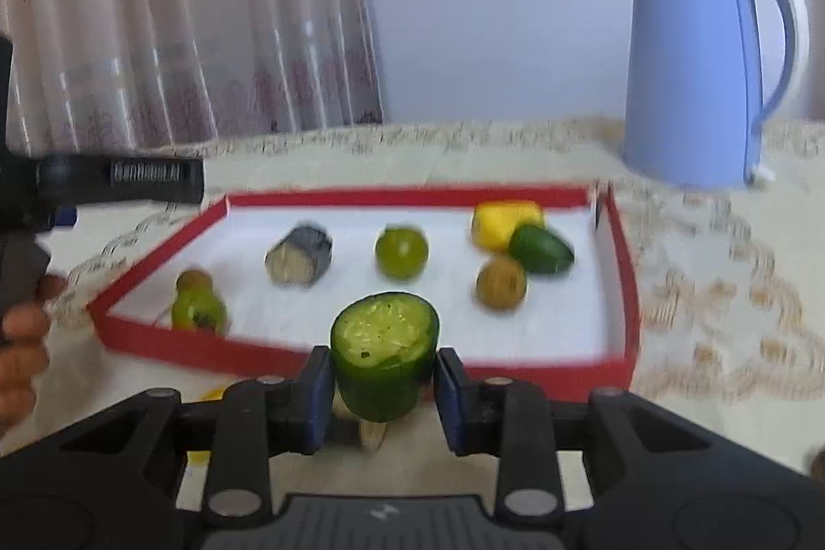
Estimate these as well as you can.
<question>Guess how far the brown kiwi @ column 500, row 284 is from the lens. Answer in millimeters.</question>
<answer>About 272 millimeters.</answer>
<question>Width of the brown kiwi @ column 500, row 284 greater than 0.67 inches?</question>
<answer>Yes.</answer>
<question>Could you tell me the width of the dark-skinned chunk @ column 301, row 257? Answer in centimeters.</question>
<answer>About 4.8 centimeters.</answer>
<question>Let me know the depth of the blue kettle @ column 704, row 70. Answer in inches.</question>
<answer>About 14.4 inches.</answer>
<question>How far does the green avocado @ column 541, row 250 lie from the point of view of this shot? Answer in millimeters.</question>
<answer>About 291 millimeters.</answer>
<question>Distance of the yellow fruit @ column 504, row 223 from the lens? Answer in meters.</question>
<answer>About 0.324 meters.</answer>
